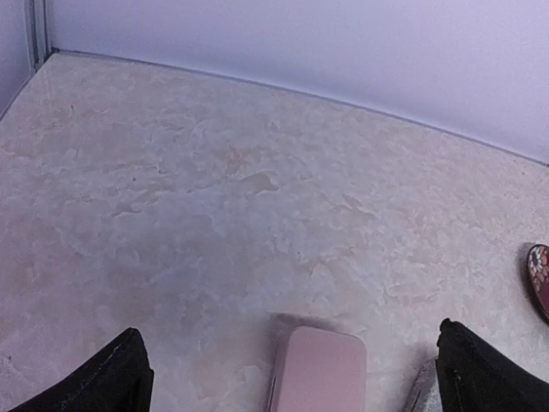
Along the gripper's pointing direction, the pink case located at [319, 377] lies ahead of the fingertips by 8 centimeters.
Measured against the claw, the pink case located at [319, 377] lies right.
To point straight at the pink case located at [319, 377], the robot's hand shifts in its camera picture down.
